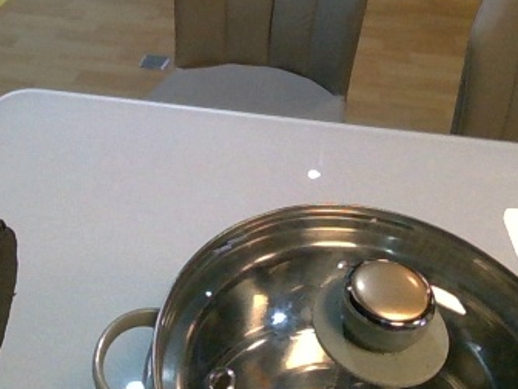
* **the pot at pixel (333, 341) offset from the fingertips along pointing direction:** 13.7 cm.
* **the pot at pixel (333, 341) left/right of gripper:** Right.
